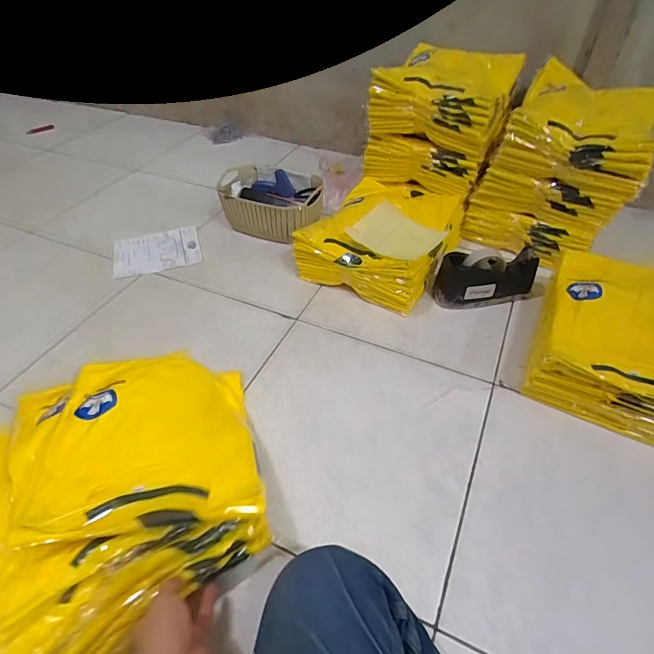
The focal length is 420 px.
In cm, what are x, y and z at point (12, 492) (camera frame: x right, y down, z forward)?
(-38.8, 20.4, 52.3)

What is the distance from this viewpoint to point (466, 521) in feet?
1.912

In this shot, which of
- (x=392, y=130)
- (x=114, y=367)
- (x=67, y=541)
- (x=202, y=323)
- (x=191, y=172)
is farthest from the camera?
(x=191, y=172)

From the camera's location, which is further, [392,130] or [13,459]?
[392,130]

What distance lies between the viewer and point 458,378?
747 mm

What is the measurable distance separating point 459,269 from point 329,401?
14.69 inches

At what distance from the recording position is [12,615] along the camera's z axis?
441 millimetres

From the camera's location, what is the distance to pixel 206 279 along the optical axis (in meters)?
0.947

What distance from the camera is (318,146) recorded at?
4.688 feet

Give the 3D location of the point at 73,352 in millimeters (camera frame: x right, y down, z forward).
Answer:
(-480, 48, 804)

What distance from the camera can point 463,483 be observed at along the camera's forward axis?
62.4 centimetres

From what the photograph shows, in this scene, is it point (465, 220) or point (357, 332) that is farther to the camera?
point (465, 220)

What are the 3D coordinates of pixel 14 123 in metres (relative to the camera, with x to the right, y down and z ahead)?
(-1.189, -0.775, 1.610)

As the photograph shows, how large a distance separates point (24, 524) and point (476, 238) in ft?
3.227

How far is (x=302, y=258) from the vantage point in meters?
0.913

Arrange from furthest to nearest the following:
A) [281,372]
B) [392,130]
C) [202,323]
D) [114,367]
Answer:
[392,130]
[202,323]
[281,372]
[114,367]

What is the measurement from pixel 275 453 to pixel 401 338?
0.326m

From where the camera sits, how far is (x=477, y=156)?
2.950 feet

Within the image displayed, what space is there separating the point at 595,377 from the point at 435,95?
0.629 m

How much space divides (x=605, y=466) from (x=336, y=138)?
1.192 m

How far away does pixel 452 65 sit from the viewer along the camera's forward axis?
3.116 ft

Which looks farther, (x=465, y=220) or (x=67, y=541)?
(x=465, y=220)

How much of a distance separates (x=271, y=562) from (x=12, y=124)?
1.867m
